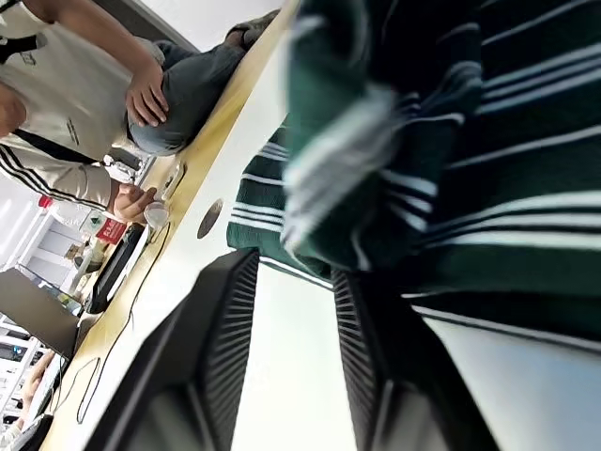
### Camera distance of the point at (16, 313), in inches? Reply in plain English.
Roughly 23.7 in from the viewpoint.

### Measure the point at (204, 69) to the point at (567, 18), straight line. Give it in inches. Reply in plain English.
About 34.6 in.

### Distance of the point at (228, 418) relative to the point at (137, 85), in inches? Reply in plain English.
Around 35.2 in.

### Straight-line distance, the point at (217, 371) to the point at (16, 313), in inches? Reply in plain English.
My estimate is 32.0 in.

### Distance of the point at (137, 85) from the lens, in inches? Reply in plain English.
Its depth is about 28.8 in.

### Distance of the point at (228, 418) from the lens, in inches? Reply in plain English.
It's roughly 2.6 in from the lens.

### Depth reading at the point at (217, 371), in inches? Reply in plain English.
Approximately 2.3 in.

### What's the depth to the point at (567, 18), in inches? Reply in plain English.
4.1 in.

